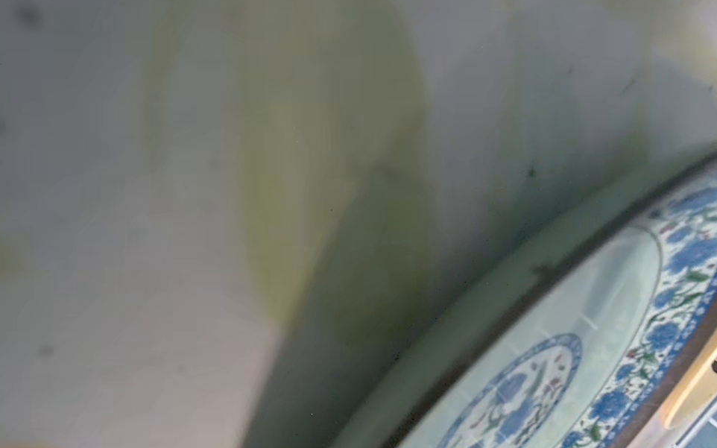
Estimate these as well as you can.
### I'm trying to figure out if the spot at pixel 504,443 or the spot at pixel 620,56 is closer to the camera. Which?
the spot at pixel 620,56

### Which has the lower depth value, the spot at pixel 573,344 or the spot at pixel 537,77?
the spot at pixel 537,77

### Say the depth of the spot at pixel 537,407.
128 millimeters

### Compare the depth of the spot at pixel 7,152 and the spot at pixel 512,362; which is closer to the camera?
the spot at pixel 7,152

### How far is the spot at pixel 537,77 away from the spot at pixel 620,56?
18 millimeters

### Estimate how far the spot at pixel 504,443 lies from the spot at pixel 512,362 in the physical scene.
43 millimeters

